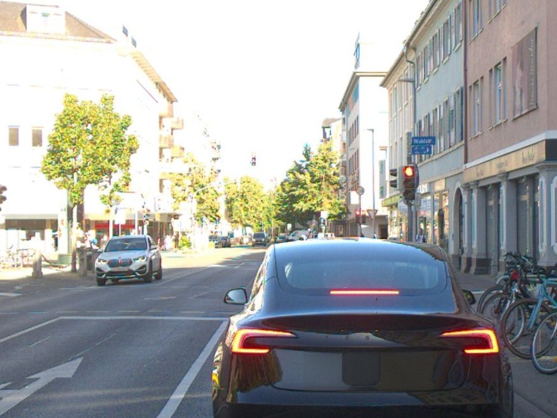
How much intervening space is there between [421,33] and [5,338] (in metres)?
37.9

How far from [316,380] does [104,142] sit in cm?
3998

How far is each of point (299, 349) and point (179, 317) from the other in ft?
43.2

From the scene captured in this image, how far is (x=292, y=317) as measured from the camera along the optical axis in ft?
18.9

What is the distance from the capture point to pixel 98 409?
905cm

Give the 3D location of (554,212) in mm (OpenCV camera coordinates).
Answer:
(7275, 92, 27024)

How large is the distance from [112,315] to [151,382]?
9.33 metres

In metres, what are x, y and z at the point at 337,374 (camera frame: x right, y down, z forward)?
(0.33, 0.87, 5.70)

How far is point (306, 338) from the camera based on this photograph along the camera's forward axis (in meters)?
5.62

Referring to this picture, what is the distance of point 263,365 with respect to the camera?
5.70 meters

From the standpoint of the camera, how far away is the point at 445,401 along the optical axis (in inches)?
224

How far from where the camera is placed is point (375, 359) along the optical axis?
18.7 feet

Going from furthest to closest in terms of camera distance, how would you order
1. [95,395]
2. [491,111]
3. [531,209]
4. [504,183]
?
[491,111], [504,183], [531,209], [95,395]

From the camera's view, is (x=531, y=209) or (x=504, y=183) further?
(x=504, y=183)

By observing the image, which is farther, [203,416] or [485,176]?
[485,176]

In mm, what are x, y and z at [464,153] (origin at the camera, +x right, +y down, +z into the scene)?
(7236, -2052, 40060)

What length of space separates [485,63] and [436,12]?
10666mm

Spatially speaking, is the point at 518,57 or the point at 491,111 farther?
the point at 491,111

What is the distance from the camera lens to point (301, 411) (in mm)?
5633

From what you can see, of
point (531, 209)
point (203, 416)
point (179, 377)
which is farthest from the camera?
point (531, 209)

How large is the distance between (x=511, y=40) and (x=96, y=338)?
2007cm

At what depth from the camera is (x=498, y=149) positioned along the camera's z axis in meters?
33.6

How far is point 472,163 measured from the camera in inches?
1499
